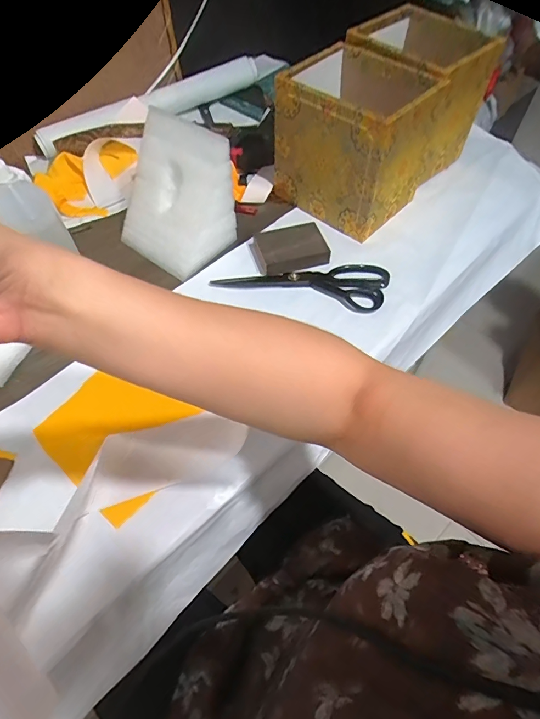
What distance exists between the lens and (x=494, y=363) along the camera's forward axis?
1.37 meters

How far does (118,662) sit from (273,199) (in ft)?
2.24

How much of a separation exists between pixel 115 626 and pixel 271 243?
0.50m

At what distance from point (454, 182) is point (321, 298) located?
362mm

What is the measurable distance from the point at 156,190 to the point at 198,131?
0.11 meters

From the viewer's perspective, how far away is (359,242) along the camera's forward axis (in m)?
0.66

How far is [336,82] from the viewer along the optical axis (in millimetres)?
656

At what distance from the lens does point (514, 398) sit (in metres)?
1.27

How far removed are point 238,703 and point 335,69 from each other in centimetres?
82.7

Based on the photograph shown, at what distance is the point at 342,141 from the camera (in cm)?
55.5

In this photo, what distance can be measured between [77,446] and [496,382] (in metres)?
1.26

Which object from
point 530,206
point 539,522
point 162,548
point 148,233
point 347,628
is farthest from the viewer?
point 530,206

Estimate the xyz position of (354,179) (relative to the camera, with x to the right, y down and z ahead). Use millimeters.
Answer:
(117, -251, 581)

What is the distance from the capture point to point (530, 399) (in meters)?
1.22

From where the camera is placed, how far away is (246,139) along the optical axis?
2.464 ft

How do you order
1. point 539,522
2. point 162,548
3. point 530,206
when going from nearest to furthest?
point 539,522 < point 162,548 < point 530,206

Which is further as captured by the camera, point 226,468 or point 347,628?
point 226,468

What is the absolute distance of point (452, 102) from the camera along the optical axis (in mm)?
614

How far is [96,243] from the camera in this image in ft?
2.15

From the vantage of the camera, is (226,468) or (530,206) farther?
(530,206)

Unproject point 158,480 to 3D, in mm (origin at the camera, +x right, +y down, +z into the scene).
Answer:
(-118, 127, 440)

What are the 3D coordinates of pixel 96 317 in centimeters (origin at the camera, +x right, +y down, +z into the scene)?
(-9.5, -2.3, 22.9)

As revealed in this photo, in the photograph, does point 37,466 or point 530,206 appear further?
point 530,206
